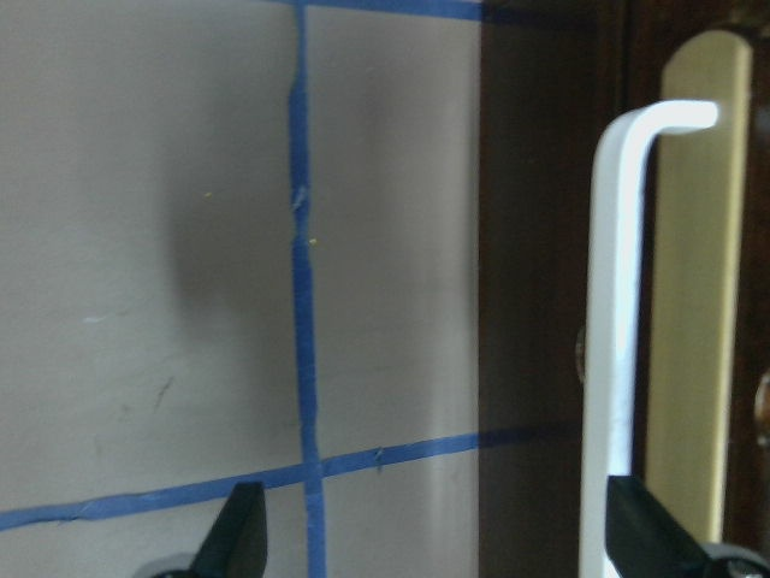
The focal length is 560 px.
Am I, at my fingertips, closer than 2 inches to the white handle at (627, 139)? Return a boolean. false
